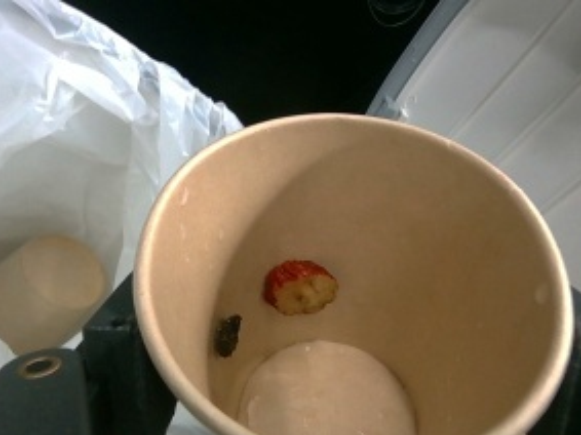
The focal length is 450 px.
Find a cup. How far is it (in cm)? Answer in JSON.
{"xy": [347, 191], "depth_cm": 11.1}
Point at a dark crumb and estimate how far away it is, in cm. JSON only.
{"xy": [226, 329], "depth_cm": 11.9}
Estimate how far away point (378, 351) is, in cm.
15.1
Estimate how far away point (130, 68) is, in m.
0.22
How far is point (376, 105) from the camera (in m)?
0.26
